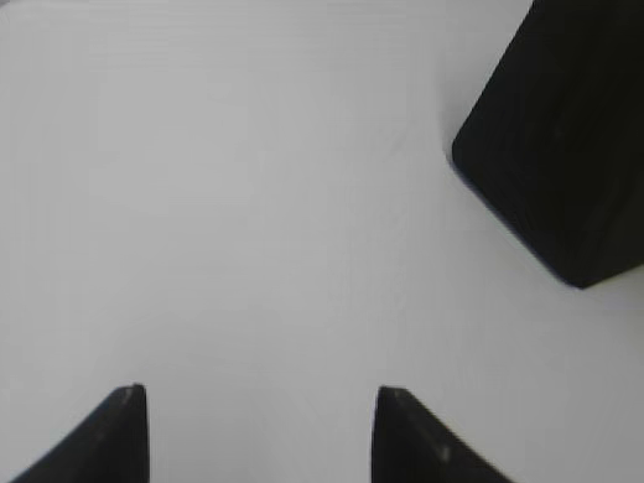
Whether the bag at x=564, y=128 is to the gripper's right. yes
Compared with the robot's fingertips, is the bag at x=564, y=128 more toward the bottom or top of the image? The bag at x=564, y=128 is closer to the top edge than the robot's fingertips.
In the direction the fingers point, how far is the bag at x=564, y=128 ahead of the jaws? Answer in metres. Still 0.31m.
